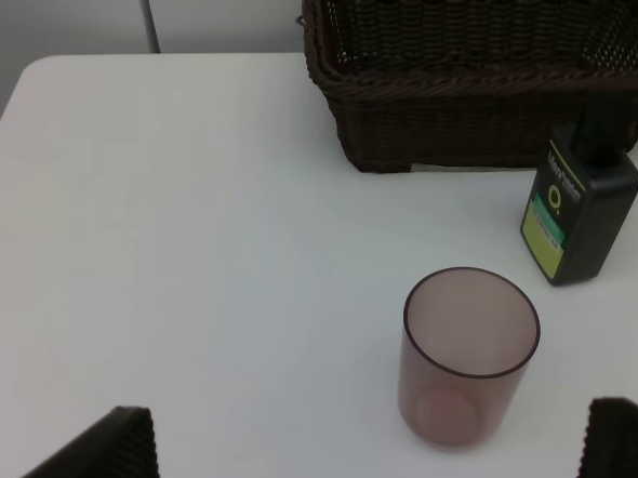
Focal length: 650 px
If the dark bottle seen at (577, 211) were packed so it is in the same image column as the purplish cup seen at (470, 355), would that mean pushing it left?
yes
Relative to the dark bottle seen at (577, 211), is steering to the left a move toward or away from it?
away from
